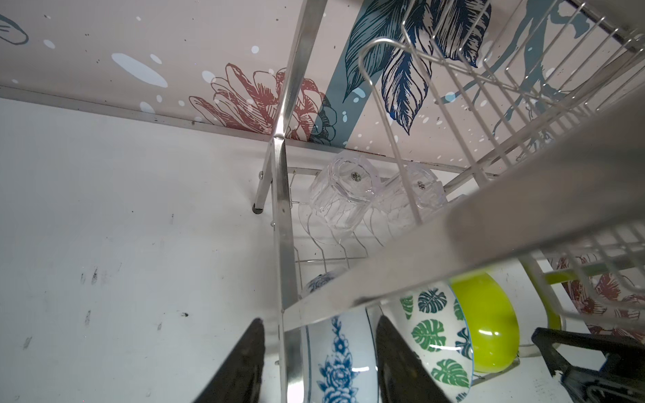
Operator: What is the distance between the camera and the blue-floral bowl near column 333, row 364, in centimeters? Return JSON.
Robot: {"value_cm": 16.0}
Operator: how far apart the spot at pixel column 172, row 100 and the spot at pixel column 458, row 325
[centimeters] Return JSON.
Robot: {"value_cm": 47.0}
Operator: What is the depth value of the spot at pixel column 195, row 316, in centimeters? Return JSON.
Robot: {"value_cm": 25.8}
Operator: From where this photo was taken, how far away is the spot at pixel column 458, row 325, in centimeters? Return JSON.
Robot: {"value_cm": 19.8}
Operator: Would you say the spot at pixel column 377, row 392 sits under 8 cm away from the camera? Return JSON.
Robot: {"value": false}
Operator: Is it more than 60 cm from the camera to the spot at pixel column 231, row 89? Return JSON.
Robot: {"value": false}
